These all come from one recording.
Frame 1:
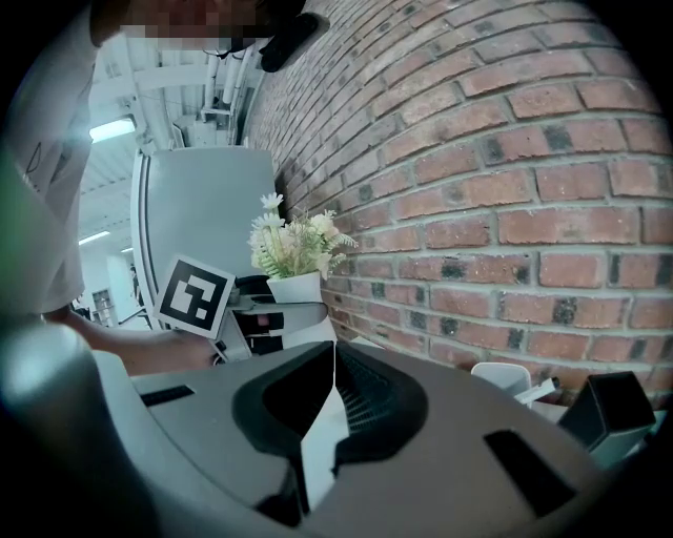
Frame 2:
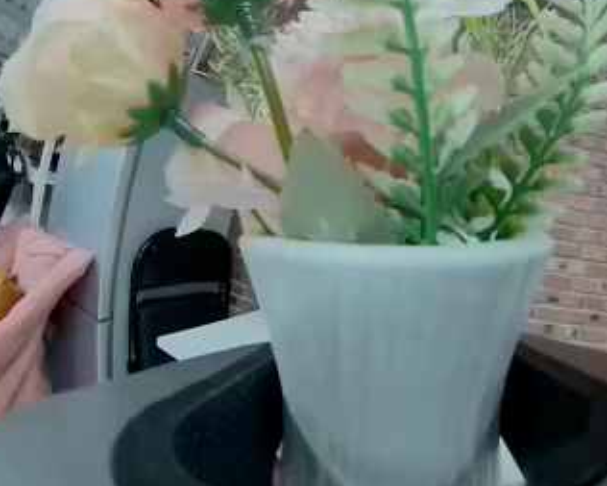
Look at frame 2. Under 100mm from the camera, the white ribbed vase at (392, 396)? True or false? True
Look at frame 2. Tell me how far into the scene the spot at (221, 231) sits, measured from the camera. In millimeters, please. 1211mm
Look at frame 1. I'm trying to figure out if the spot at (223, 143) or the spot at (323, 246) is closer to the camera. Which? The spot at (323, 246)
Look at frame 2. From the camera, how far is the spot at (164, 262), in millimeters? 957mm
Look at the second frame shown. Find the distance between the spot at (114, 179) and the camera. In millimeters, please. 823mm
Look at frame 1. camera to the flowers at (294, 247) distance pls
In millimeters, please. 195mm
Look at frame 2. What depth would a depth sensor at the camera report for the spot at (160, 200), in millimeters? 931mm
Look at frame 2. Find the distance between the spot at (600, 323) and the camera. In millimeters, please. 683mm
